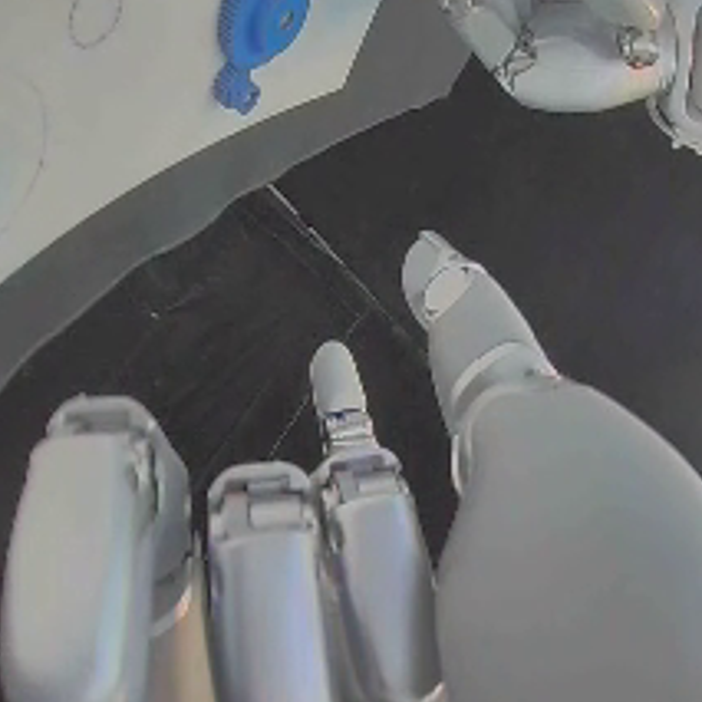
Find the distance between the point at (153, 222) and the camera.
Roughly 29 cm.

Guess how far the point at (199, 327) is from the lens.
Roughly 75 cm.

what depth is the point at (374, 146) at
Looks like 96 cm.

Farther one, the point at (588, 367) or the point at (416, 31)?
the point at (588, 367)

In this picture, how far from the camera is the point at (219, 383)?
Around 77 cm.

depth of the point at (235, 380)
The camera is 79 cm from the point at (235, 380).

How far from the point at (199, 327) is the point at (153, 222)?
48 cm

